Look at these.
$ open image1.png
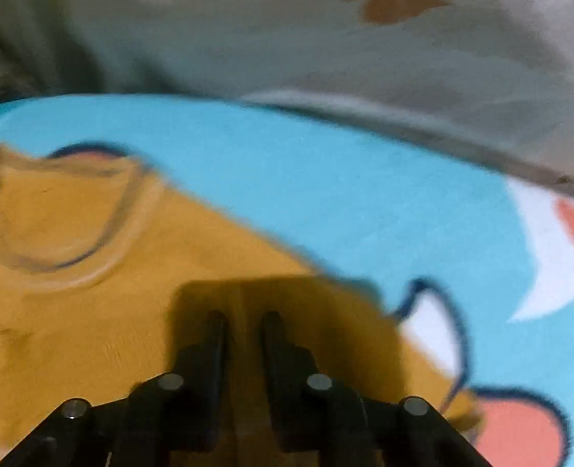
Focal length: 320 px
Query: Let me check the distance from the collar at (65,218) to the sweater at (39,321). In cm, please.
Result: 5.0 cm
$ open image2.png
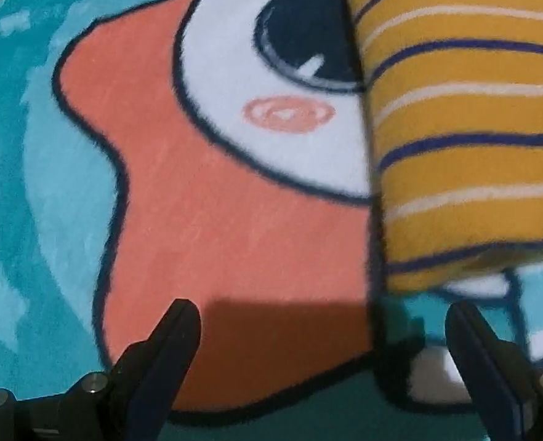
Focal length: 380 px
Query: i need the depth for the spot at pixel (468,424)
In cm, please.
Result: 14.0 cm
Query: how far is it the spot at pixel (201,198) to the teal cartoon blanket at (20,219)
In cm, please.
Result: 12.6 cm
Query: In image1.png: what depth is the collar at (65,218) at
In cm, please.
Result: 12.1 cm
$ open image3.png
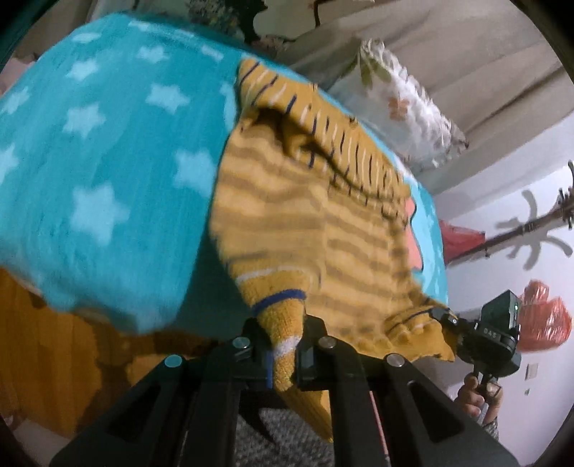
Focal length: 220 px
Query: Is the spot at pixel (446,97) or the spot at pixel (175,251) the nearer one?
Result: The spot at pixel (175,251)
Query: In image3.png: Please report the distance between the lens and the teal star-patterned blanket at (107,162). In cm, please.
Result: 14.2 cm
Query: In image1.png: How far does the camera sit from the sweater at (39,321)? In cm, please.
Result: 10.2 cm
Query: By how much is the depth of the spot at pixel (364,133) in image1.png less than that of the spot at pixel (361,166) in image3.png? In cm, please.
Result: 22.5 cm
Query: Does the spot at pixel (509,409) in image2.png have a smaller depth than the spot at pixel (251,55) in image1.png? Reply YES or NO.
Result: YES
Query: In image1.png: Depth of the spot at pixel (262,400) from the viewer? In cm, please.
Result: 10.0 cm
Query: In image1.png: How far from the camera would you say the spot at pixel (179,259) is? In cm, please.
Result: 12.6 cm
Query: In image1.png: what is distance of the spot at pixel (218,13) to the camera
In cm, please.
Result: 10.1 cm
